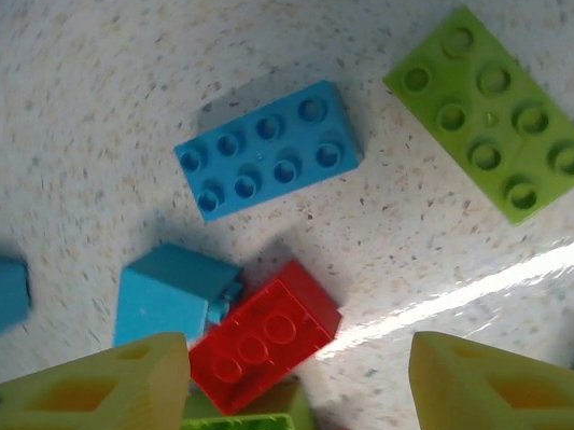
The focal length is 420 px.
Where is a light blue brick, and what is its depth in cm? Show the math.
Location: (294, 143)
Edge pixels: (253, 112), (286, 193)
Size in the image = √((286 - 253)² + (193 - 112)²) = 87 px
Real size ≈ 3.1 cm
Depth = focal length · real size / size in the image = 420 · 3.1 / 87 = 15.0 cm
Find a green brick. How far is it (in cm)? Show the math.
Location: (464, 87)
Edge pixels: (423, 42), (561, 194)
Size in the image = √((561 - 423)² + (194 - 42)²) = 205 px
Real size ≈ 6.2 cm
Depth = focal length · real size / size in the image = 420 · 6.2 / 205 = 12.7 cm
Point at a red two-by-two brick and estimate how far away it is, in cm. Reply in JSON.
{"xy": [289, 319], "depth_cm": 15.9}
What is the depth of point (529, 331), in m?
0.156
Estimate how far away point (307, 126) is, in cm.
14.0
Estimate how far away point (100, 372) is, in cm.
7.1
